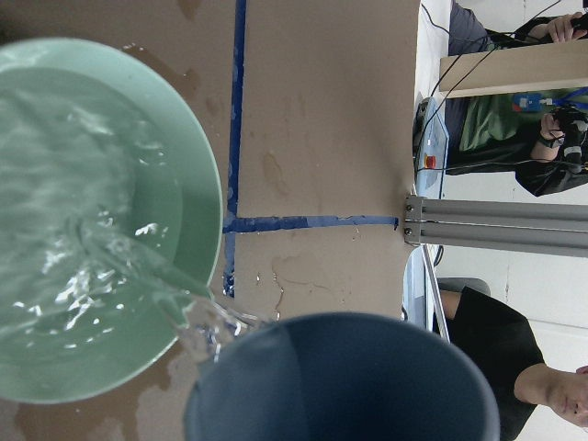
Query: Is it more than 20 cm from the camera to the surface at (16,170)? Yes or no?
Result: No
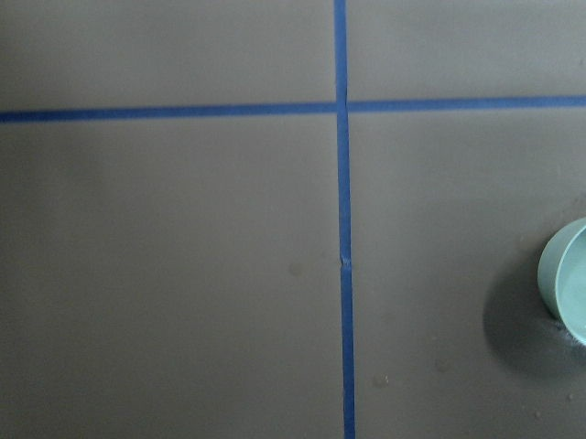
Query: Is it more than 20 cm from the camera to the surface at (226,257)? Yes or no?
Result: Yes
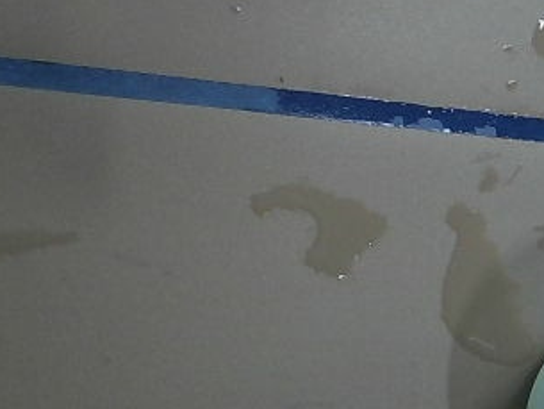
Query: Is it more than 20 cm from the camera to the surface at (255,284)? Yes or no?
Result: Yes
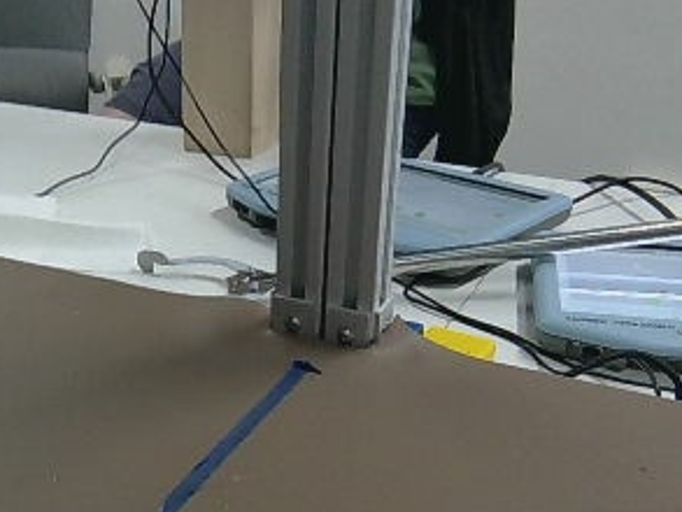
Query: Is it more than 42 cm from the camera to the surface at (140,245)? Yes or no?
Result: Yes
